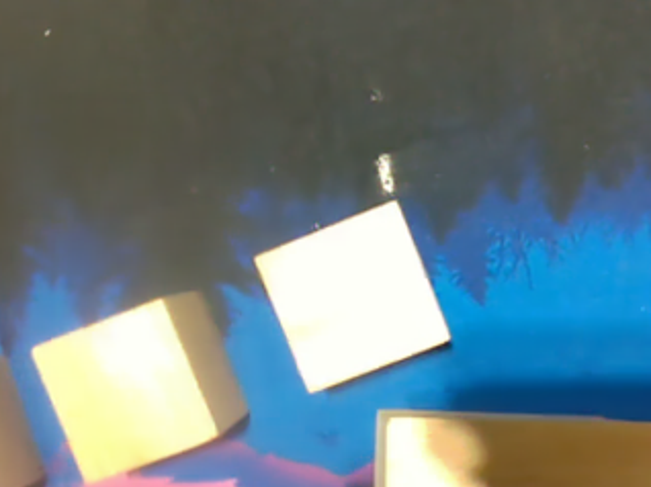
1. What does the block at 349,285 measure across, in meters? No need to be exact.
Just about 0.06 meters.
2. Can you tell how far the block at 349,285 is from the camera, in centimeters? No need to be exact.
I'd estimate 36 centimeters.
